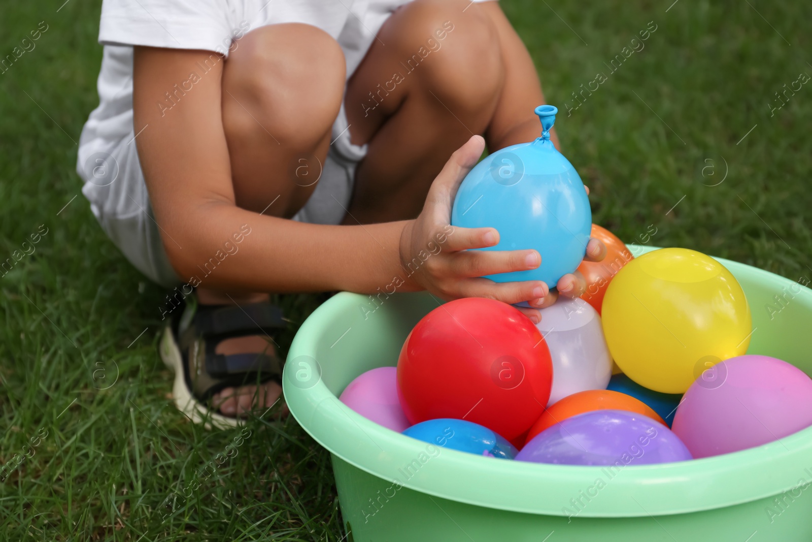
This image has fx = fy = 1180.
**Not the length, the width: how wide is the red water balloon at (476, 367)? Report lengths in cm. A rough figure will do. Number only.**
8

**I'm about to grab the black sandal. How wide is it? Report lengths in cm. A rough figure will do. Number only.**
9

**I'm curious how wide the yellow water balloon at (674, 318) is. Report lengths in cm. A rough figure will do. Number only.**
8

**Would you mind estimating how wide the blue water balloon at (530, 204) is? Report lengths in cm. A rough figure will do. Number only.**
8

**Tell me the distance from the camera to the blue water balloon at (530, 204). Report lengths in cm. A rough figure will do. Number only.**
66

